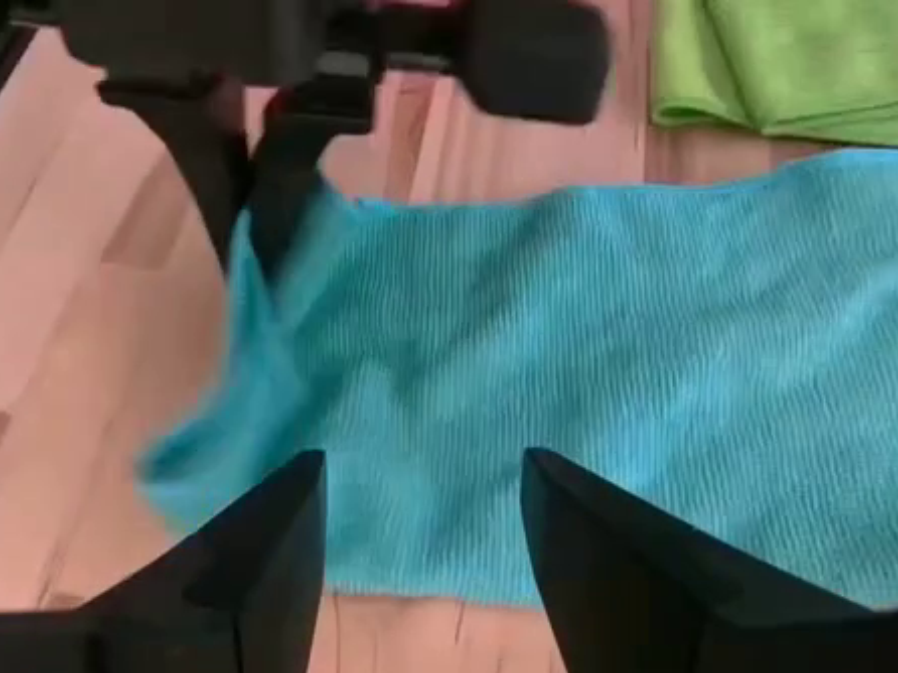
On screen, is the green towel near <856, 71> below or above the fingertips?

above

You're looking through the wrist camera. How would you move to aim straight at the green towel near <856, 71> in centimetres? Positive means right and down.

(16.7, -7.3)

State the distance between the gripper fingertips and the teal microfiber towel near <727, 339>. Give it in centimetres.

14.6

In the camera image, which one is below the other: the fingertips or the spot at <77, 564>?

the spot at <77, 564>

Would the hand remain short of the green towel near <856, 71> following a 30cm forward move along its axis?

no

